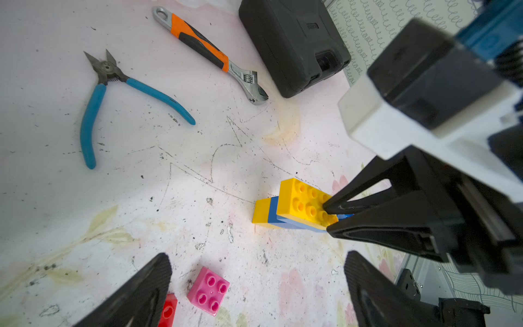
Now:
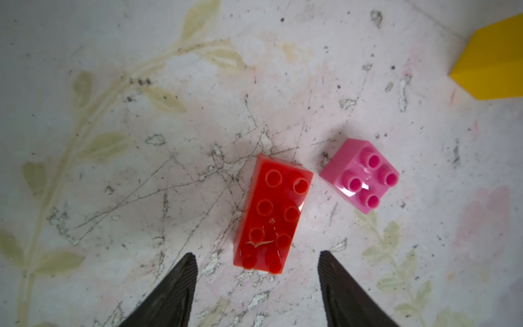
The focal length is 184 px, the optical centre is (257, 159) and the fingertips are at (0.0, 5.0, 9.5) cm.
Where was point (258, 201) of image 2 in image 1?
out of view
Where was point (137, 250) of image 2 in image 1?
out of view
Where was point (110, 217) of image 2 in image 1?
out of view
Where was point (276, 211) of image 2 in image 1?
out of view
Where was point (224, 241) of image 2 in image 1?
out of view
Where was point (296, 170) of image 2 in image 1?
[166, 301]
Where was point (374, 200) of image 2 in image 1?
[216, 305]
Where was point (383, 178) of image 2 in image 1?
[219, 289]
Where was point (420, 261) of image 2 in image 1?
out of view
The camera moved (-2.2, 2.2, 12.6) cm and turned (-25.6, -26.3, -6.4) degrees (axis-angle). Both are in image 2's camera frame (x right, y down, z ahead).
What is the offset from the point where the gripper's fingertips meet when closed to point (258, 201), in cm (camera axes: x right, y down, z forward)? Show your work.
Match in image 1: out of view, so can't triangulate
Estimated depth ≈ 10.3 cm
Right of the camera ≈ 0.0 cm
Down from the camera ≈ 2.2 cm
From the fingertips = (right, down, depth) - fingertips = (0.0, 2.2, 10.3) - (0.0, 5.0, 9.5) = (0.0, -2.8, 0.8) cm
Is that point where the fingertips would close? no
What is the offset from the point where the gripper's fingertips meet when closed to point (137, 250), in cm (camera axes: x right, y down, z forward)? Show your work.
Match in image 1: out of view, so can't triangulate
Estimated depth ≈ 12.1 cm
Right of the camera ≈ -8.0 cm
Down from the camera ≈ 5.6 cm
From the fingertips = (right, down, depth) - fingertips = (-8.0, 5.6, 12.1) - (0.0, 5.0, 9.5) = (-8.0, 0.6, 2.6) cm
Is that point where the fingertips would close? no
